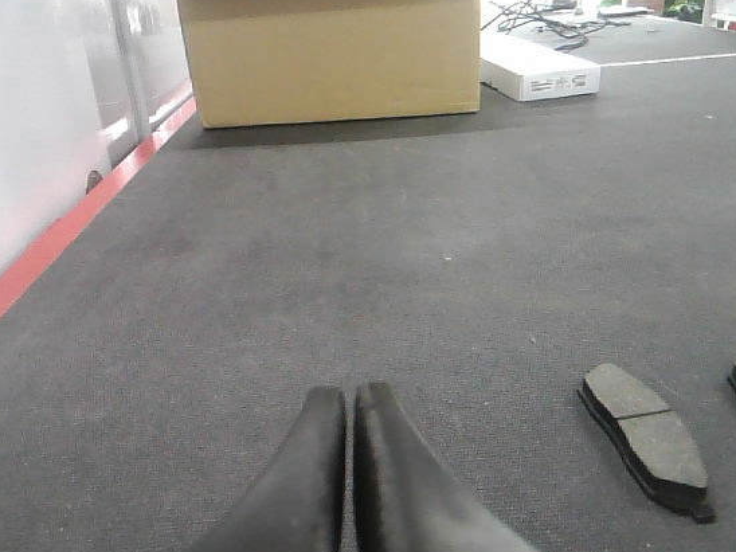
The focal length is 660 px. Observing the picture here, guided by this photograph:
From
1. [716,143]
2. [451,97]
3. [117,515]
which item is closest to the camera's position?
[117,515]

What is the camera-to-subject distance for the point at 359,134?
3.284 feet

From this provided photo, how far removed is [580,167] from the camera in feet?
2.57

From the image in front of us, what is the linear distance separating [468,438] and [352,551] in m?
0.09

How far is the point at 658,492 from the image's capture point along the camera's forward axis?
1.062ft

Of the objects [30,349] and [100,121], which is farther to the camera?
[100,121]

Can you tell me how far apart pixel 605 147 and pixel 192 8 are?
64.0 centimetres

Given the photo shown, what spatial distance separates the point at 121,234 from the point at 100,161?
12.52 inches

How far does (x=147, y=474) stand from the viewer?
362 mm

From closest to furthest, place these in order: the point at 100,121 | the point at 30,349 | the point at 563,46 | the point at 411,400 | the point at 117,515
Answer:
the point at 117,515
the point at 411,400
the point at 30,349
the point at 100,121
the point at 563,46

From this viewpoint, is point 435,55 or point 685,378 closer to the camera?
point 685,378

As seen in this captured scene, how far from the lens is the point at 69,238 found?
0.70 metres

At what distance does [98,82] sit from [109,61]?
76 millimetres

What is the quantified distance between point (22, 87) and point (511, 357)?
64.3cm

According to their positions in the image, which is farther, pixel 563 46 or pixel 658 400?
pixel 563 46

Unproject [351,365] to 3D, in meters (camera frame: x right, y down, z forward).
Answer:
(-0.011, 0.060, 0.441)

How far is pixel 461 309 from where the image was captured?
499 mm

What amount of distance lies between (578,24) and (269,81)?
1305 mm

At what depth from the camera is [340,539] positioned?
0.09m

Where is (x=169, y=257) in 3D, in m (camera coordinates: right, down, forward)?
(-0.188, -0.018, 0.625)

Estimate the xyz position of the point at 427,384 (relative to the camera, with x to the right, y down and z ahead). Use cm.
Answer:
(3.7, 6.8, 41.7)

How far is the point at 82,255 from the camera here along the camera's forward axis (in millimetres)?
646

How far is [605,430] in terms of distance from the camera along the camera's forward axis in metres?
0.37
